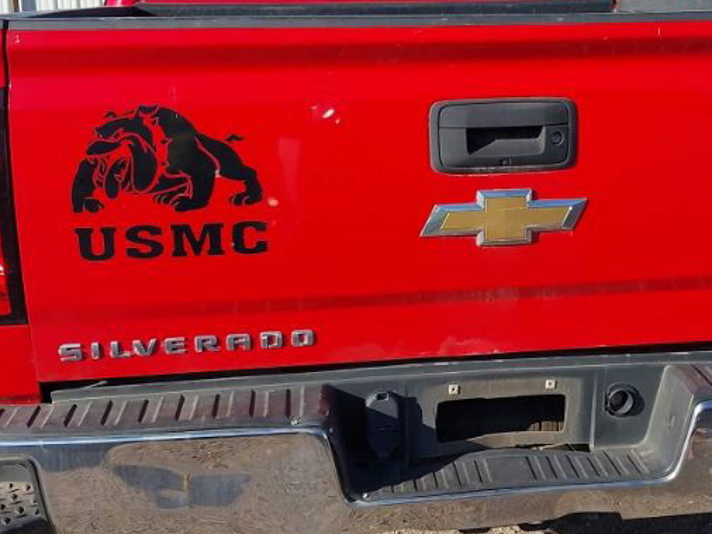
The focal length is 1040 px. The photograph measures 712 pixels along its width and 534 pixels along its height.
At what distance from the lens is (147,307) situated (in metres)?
2.30

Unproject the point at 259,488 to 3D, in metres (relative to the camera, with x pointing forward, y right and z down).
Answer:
(2.28, -0.20, 0.46)

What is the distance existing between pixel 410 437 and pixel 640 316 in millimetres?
603

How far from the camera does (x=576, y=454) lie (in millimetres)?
2428

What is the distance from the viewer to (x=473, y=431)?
2.48 metres

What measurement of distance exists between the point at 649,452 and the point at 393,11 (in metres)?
1.18

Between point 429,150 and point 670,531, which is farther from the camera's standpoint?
point 670,531

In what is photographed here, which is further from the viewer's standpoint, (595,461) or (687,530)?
(687,530)

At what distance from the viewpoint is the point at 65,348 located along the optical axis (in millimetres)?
2339

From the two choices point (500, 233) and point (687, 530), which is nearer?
point (500, 233)

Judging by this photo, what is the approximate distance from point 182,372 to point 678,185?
1185 millimetres

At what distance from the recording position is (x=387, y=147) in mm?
2215

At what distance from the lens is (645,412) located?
2.42 m

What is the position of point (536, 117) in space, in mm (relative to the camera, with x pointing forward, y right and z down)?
(2208, 392, -323)

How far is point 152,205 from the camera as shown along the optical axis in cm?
222

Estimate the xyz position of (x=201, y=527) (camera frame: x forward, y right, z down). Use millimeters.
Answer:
(2348, -328, 559)

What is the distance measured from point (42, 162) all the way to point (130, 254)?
256 mm

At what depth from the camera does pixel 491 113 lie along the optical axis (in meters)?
2.20

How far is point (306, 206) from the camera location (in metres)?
2.25

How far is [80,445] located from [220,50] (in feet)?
2.82

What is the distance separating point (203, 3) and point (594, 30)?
1.82m
